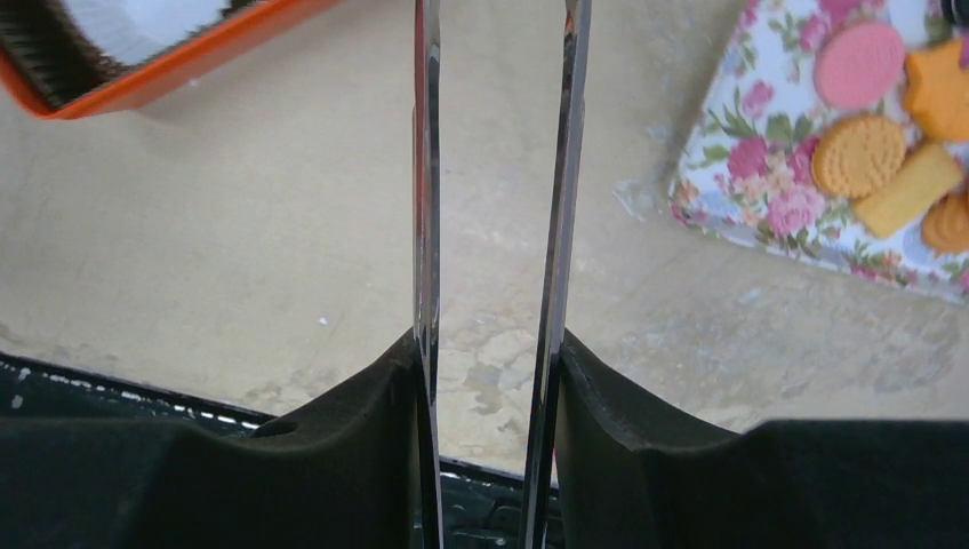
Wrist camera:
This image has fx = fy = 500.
At a 30 mm opening, is the orange cookie seen at (859, 153) too wide for the gripper fingers?
a) Yes
b) No
=> a) Yes
Horizontally in the photo, is the path from the round cookie seen at (859, 63) to the orange box seen at (136, 82) to the right or to the left?
a) left
b) right
=> a) left
Would a person carrying the orange box seen at (136, 82) over to the orange cookie seen at (859, 153) have to move it toward the right or the left side of the photo?
a) right
b) left
=> a) right
Does the round cookie seen at (859, 63) need to move down or up in the image so that it reaches the orange cookie seen at (859, 153)?
a) down
b) up
=> a) down
